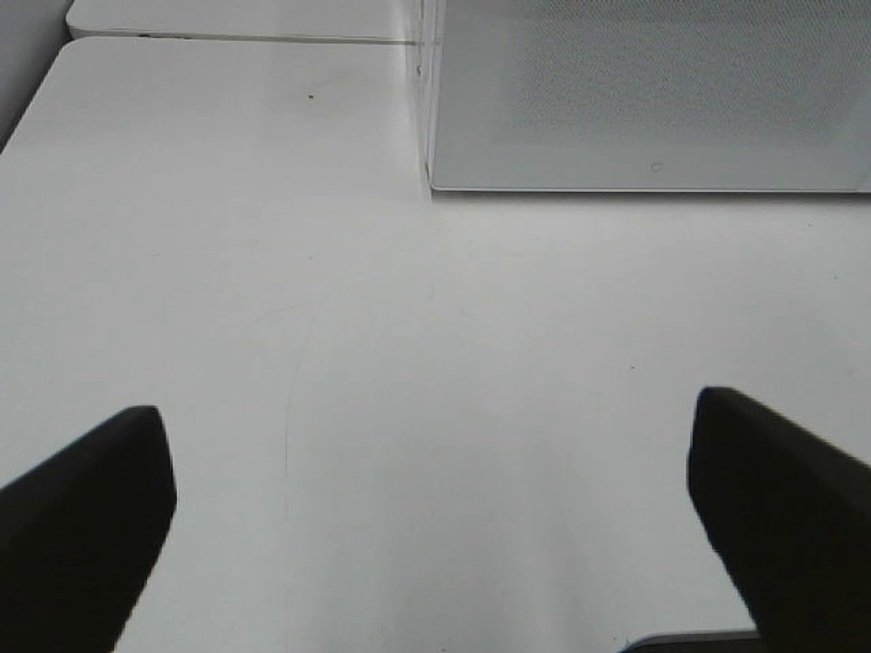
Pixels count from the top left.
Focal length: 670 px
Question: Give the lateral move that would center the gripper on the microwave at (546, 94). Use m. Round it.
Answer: Right by 0.08 m.

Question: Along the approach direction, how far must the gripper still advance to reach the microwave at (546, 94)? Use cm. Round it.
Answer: 38 cm.

